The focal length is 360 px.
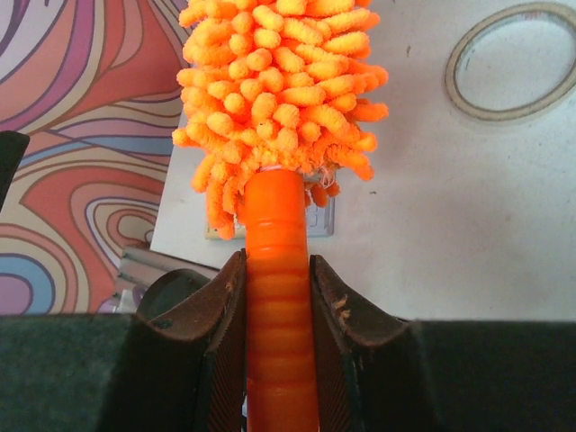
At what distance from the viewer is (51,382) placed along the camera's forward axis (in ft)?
0.10

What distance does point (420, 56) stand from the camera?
0.32 meters

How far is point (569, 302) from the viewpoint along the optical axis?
0.22 meters

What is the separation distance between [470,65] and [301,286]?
0.872 ft

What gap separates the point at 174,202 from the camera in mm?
484

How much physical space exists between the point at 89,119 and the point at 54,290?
0.760 ft

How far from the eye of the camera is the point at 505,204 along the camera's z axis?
0.837 ft

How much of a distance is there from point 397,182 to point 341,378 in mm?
265

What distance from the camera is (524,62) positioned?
265 mm

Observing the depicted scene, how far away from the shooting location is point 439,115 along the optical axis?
0.29m

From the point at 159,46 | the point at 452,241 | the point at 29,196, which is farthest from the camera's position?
the point at 159,46

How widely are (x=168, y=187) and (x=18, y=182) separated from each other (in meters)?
0.17

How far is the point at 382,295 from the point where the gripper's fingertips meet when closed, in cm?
17.2

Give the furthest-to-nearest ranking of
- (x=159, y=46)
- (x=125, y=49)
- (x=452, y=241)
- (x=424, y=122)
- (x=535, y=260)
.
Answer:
(x=159, y=46), (x=125, y=49), (x=424, y=122), (x=452, y=241), (x=535, y=260)

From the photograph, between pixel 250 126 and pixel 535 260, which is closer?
pixel 250 126

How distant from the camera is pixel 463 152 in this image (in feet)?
0.92

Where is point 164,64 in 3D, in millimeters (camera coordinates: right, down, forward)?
(-193, -245, 557)

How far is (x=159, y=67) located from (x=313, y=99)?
0.52 meters

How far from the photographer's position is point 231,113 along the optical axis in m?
0.13

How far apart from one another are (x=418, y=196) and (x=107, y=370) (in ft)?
0.95

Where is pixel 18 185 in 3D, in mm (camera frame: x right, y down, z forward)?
(-321, -41, 422)

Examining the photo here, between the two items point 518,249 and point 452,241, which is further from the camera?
point 452,241

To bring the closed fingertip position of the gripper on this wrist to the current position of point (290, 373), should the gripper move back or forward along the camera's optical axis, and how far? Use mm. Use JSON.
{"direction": "back", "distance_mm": 39}

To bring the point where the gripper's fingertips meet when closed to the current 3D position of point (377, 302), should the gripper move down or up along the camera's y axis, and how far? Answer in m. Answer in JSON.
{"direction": "down", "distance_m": 0.052}

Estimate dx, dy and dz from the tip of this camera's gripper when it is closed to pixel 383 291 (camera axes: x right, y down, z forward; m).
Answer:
(0.082, 0.042, 0.145)

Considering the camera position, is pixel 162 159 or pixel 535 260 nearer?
pixel 535 260

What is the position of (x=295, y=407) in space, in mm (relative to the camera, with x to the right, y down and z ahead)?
(3, 57, 108)
